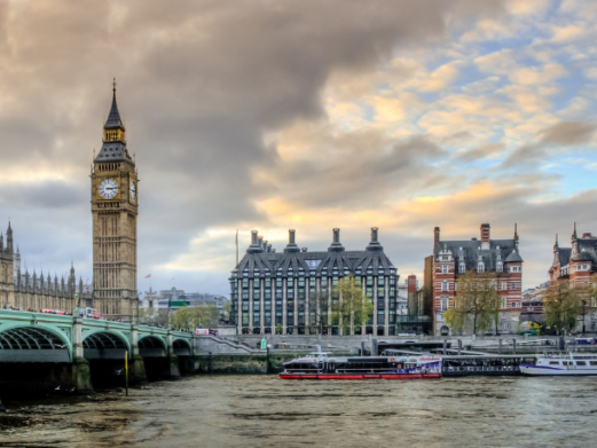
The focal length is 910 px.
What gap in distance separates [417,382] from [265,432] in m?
37.5

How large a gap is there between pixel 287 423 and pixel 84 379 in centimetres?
2518

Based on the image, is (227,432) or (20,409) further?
(20,409)

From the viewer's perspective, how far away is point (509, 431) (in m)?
46.0

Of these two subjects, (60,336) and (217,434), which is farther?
(60,336)

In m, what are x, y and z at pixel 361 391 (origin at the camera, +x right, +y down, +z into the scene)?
(4.76, 12.84, 70.41)

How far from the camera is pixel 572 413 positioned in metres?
54.0

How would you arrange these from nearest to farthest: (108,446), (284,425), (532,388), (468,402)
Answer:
(108,446)
(284,425)
(468,402)
(532,388)

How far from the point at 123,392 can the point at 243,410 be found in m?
18.8

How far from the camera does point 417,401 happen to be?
2409 inches

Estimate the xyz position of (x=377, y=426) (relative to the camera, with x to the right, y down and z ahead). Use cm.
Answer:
(403, 1047, 4745)

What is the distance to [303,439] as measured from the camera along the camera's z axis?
140 feet

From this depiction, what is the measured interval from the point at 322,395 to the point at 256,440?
2386 centimetres

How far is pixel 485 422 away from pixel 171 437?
1711 cm

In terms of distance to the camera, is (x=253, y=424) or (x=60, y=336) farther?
(x=60, y=336)

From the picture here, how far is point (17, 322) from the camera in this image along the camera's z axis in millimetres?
58293

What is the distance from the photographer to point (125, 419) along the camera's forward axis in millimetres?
50434

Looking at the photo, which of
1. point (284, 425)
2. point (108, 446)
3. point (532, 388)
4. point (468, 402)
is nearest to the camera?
point (108, 446)

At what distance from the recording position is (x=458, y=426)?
4768cm

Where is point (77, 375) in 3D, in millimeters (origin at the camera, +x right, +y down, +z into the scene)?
(-16942, 11626, 68204)

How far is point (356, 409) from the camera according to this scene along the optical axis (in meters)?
55.9

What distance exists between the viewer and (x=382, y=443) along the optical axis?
41.5m

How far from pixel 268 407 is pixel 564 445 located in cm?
2136
